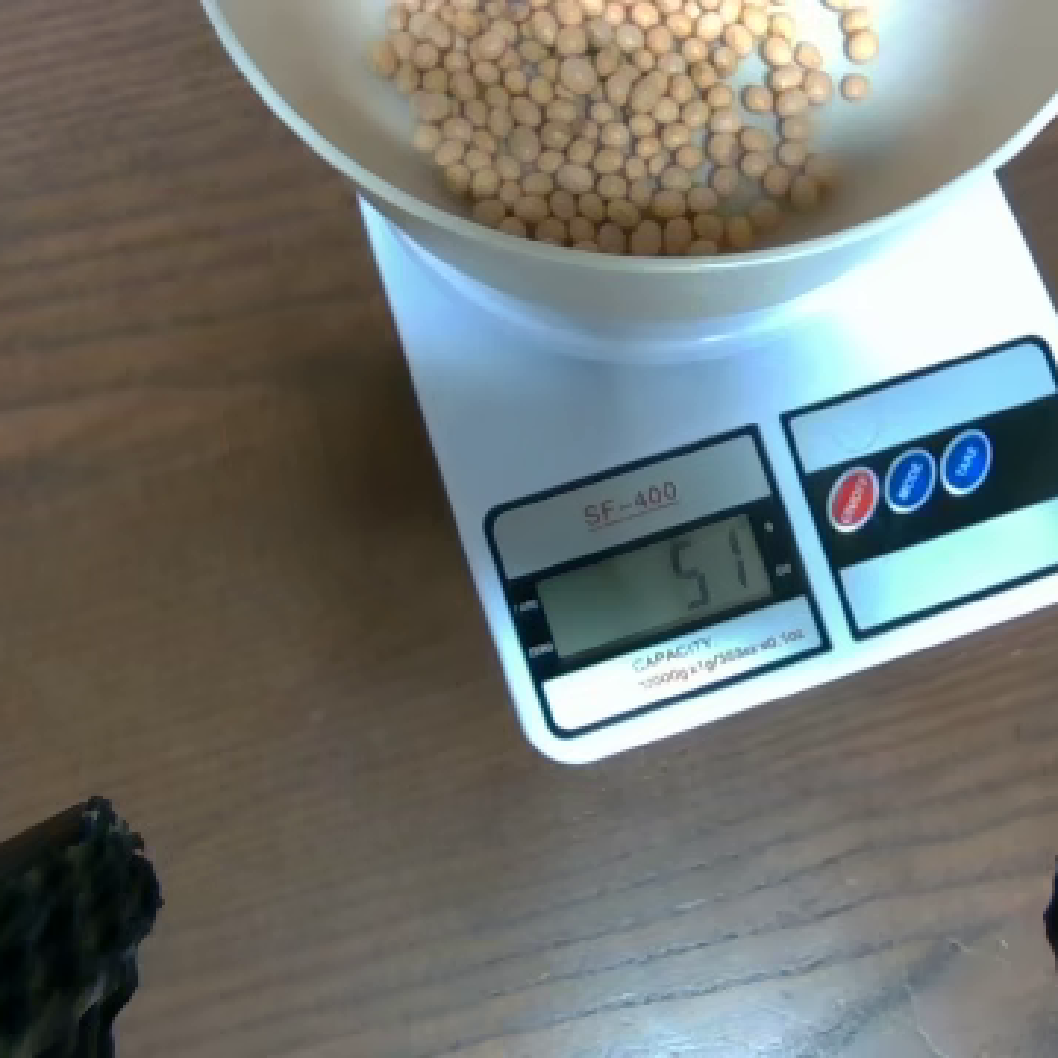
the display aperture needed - 2.0 cm
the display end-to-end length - 5.1 cm
